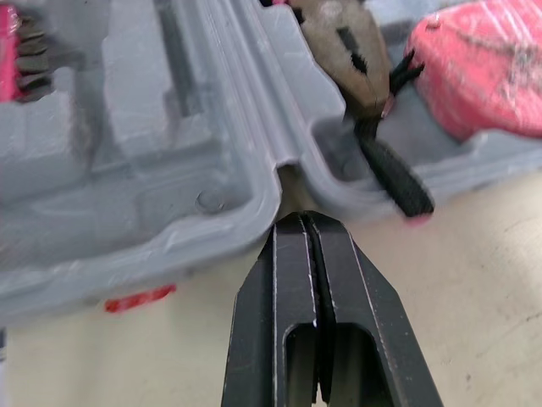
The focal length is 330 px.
the point at (58,389) distance from lens: 0.086 metres
Euclidean distance the point at (323,242) to the point at (468,114): 0.065 metres
camera-to-point at (468,114) distance: 0.102 metres
